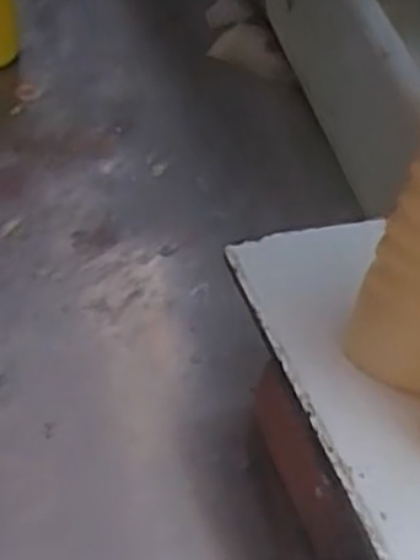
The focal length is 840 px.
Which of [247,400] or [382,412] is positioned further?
[247,400]

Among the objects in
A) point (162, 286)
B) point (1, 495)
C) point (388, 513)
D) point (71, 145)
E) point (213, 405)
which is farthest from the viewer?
point (71, 145)

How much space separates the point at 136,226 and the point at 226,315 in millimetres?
123

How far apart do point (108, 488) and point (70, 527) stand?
0.117ft

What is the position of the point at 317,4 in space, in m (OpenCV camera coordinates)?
(0.090, -0.230, 0.738)

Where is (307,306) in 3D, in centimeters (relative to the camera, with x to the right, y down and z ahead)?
(5.7, 1.6, 49.1)

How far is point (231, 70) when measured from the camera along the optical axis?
0.875 metres

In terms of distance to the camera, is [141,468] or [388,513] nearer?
[388,513]

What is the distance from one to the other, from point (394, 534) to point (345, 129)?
1.380ft

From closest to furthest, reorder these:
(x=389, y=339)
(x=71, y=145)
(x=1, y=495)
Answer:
(x=389, y=339) < (x=1, y=495) < (x=71, y=145)

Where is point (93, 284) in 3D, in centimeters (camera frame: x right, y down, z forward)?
(-9.1, 0.4, 66.0)

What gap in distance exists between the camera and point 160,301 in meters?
0.653

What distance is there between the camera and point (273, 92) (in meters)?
0.844

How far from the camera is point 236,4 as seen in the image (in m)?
0.930

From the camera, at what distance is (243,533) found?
51.5cm

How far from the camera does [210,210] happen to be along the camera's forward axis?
0.735 meters

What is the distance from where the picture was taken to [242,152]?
786 millimetres

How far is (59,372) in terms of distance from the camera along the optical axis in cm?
59.5

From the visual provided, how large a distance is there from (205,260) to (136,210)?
87 mm

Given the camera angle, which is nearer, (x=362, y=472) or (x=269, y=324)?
(x=362, y=472)

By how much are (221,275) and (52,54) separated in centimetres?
31.8

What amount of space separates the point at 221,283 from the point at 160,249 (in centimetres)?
6.1

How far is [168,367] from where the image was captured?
2.020ft
